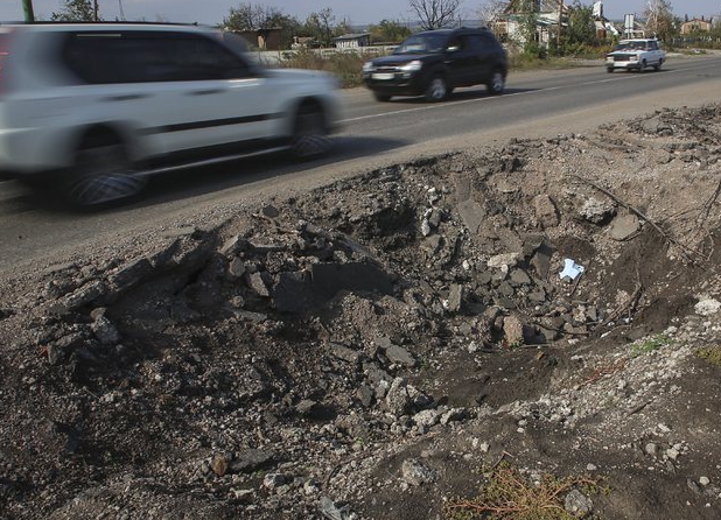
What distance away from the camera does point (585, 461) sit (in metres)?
3.07

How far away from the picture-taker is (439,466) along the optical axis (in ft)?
10.3

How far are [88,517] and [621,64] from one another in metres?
31.0

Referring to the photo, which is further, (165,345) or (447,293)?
(447,293)

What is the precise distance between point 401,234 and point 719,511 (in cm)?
435

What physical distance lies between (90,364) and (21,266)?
1801 millimetres

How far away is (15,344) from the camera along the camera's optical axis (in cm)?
376

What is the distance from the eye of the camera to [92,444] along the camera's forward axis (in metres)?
3.42

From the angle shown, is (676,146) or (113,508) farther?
(676,146)

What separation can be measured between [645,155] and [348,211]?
13.1 ft

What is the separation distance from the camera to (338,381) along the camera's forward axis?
15.3 feet

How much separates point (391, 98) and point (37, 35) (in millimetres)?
10943

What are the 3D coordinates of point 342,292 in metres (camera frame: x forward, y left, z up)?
(5.43, 0.14, -0.25)

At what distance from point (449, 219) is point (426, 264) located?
0.75 metres

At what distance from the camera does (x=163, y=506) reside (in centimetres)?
288

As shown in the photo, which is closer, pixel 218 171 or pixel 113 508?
pixel 113 508

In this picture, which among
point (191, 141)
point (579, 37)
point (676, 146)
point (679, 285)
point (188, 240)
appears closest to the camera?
point (188, 240)

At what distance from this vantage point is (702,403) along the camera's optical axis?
3.34 metres

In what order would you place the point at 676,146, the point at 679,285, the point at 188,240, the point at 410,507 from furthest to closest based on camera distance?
the point at 676,146 > the point at 679,285 > the point at 188,240 > the point at 410,507

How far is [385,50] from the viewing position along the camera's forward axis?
29.7 m

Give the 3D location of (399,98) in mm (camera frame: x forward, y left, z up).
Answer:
(16880, -963, 3982)

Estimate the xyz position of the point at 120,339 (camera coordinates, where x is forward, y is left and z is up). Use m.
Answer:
(4.16, 1.45, -0.48)

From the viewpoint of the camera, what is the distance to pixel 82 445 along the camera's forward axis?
3373 millimetres
